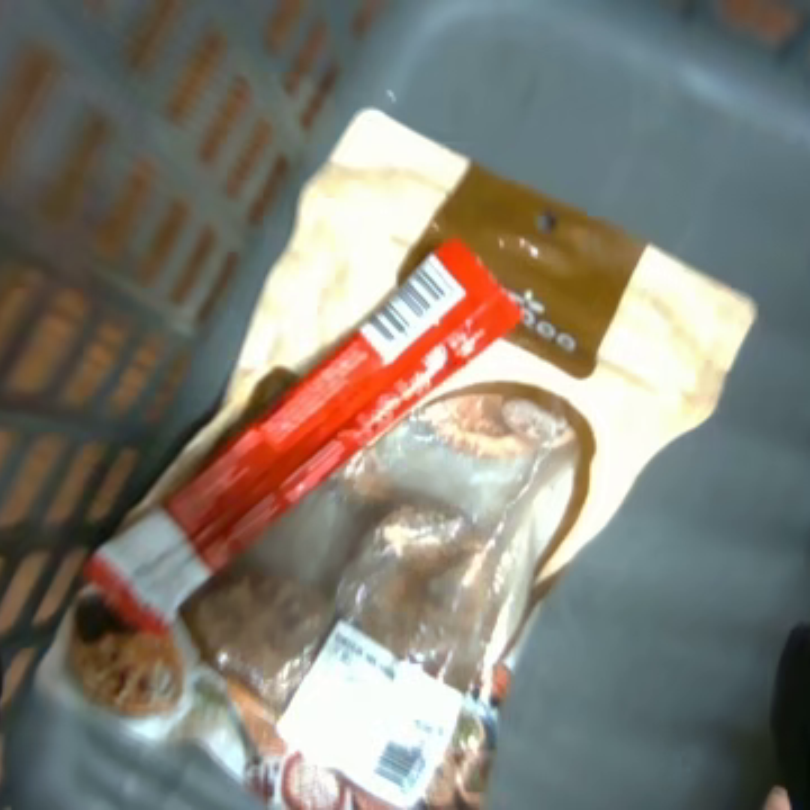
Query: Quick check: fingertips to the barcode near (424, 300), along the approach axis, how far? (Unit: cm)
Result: The barcode near (424, 300) is 15.0 cm ahead.
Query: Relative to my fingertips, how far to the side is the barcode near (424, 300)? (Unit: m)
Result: 0.016 m right.
